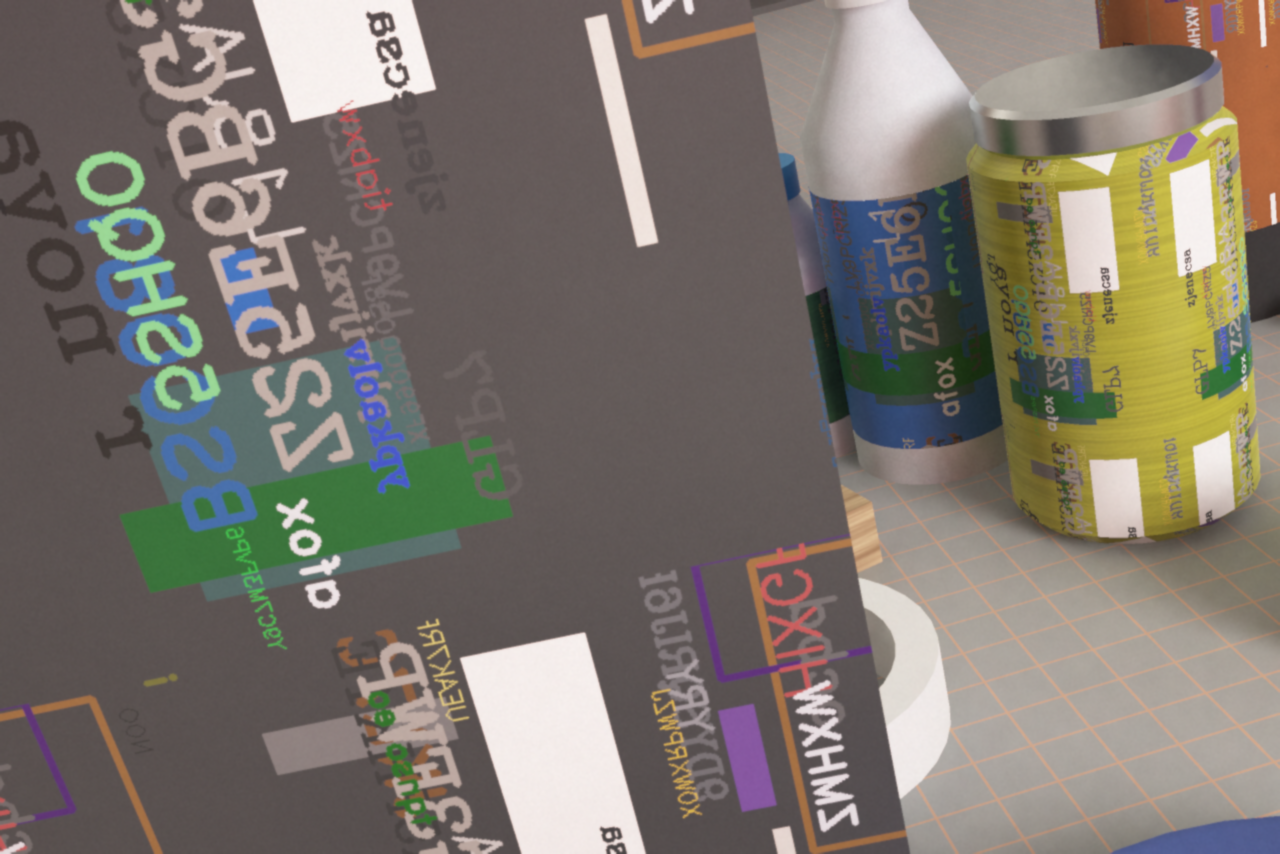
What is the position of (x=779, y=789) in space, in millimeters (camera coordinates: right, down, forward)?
(28, 73, 309)

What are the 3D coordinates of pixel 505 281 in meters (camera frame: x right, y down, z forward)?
(-0.023, -0.025, 0.265)

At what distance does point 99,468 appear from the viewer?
0.278 metres

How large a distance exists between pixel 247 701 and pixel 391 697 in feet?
0.092

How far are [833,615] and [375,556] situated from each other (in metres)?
0.087

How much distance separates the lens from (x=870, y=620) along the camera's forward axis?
45.8 centimetres

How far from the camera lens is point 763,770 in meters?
0.307

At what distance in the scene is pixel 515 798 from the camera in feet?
1.012

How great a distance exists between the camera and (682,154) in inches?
10.12

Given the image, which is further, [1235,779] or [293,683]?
[1235,779]

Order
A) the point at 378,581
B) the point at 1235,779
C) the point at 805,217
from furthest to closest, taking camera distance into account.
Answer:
the point at 805,217 → the point at 1235,779 → the point at 378,581

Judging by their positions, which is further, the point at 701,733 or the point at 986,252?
the point at 986,252

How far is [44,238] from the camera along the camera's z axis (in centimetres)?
26.0

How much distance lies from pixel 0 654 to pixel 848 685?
163mm

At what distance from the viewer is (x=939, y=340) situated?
1.794 ft

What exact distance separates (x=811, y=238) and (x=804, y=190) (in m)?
0.390

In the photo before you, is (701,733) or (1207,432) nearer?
(701,733)

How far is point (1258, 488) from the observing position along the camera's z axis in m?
0.517

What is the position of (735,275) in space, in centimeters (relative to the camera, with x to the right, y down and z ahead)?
(1.7, -2.6, 26.6)

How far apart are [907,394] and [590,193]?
317 millimetres

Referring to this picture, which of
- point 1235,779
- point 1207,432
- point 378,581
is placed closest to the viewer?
point 378,581

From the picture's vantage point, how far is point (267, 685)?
0.297 meters

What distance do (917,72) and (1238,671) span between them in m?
0.222
